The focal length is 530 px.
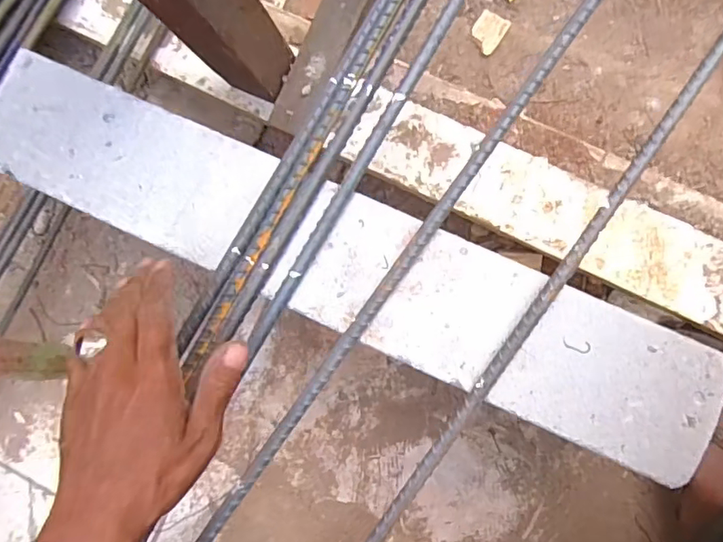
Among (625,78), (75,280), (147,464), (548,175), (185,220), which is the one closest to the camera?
(147,464)

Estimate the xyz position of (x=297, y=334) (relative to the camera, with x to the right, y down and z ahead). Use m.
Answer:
(-0.070, 0.071, 0.596)

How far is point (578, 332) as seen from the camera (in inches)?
14.30

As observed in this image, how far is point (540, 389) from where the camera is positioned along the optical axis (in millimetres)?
363

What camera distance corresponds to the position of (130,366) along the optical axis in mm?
315

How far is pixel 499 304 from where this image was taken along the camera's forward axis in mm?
374

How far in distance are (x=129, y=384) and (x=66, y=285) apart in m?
0.416

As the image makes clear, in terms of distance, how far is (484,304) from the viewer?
37.6 centimetres

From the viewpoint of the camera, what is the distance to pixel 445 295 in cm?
38.0

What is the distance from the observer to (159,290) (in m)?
0.344

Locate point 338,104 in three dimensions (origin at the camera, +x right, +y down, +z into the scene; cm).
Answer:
(-1.6, -11.9, 38.5)

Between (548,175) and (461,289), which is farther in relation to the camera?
(548,175)

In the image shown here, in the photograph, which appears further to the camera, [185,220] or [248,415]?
[248,415]

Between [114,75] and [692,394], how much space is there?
606mm

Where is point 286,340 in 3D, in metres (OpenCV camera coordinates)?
(-0.083, 0.078, 0.600)

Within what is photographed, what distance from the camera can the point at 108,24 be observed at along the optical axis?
611 millimetres

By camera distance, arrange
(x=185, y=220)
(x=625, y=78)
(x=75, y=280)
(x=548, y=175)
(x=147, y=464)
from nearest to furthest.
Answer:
(x=147, y=464)
(x=185, y=220)
(x=548, y=175)
(x=625, y=78)
(x=75, y=280)

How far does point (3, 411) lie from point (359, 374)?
452mm

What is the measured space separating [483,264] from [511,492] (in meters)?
0.302

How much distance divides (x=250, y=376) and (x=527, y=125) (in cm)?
39.9

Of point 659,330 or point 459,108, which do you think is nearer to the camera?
point 659,330

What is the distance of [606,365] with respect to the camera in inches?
14.06

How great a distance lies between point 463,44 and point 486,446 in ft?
1.461
